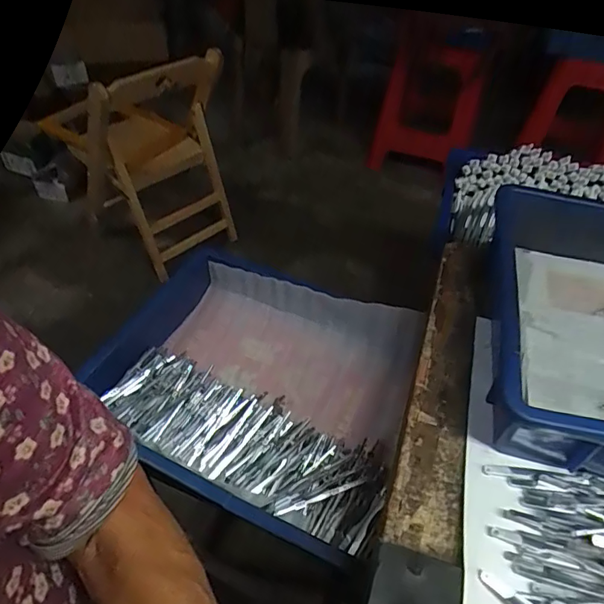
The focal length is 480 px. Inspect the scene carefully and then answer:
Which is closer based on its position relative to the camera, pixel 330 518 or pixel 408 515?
pixel 408 515

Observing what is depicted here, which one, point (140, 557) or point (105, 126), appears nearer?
point (140, 557)

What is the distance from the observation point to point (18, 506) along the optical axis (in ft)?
0.807

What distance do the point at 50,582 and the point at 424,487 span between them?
248 millimetres

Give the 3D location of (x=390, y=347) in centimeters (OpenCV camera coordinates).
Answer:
(11.6, 5.9, 62.8)

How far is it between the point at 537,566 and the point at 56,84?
85.13 inches

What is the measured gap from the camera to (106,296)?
202.6 cm

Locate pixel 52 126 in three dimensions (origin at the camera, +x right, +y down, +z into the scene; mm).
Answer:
(-815, -571, 1578)

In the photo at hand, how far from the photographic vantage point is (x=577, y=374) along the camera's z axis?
0.427 metres

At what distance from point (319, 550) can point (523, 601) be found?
0.569 feet

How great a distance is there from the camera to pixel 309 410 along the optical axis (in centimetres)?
61.3

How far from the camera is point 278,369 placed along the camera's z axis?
0.636m

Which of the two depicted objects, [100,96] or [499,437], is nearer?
[499,437]

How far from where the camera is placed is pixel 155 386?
0.555 m

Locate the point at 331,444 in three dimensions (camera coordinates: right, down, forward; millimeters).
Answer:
(32, 151, 511)

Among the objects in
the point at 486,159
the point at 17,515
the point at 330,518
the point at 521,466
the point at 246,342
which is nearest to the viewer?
the point at 17,515

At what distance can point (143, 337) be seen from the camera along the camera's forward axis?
2.025m

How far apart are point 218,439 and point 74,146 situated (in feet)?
4.424

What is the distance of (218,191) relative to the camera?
164.0 centimetres

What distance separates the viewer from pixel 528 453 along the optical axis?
0.367 meters

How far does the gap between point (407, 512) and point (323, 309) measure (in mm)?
337

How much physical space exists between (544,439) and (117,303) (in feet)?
6.250

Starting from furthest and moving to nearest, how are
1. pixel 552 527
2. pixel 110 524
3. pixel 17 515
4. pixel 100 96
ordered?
pixel 100 96 → pixel 552 527 → pixel 110 524 → pixel 17 515
